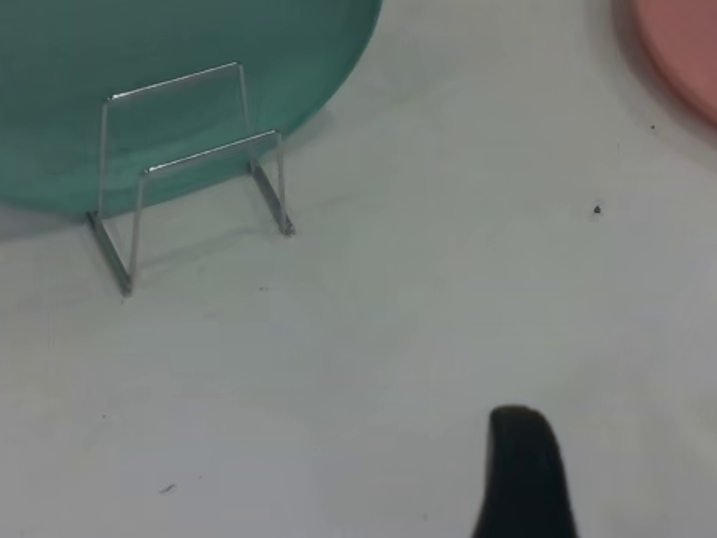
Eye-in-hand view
1. In this picture, how far from the camera is the spot at (579, 294) (millimeters)?
About 492 millimeters.
2. Please report the distance between the lens and the spot at (649, 212). Answer in millimeters.
About 519 millimeters.
3. How far is the spot at (646, 299) beyond the spot at (215, 489) as seen from the camera (millimeters)?
About 72 millimeters.
4. How far does the camera sit from the spot at (459, 447) (millimeters)?
About 450 millimeters.
5. From the camera, how far is the spot at (168, 302) (millimeters)?
About 456 millimeters.
6. Determine the distance from the spot at (646, 299) to the spot at (168, 302). Answer in millimeters.
About 244 millimeters.
7. Estimate the real-world distance between the spot at (419, 265) and the spot at (579, 294). Answer in millimeters.
About 85 millimeters.
8. What is the Euclidean distance between the spot at (215, 489) and the spot at (459, 447) (millimeters)?
About 114 millimeters.
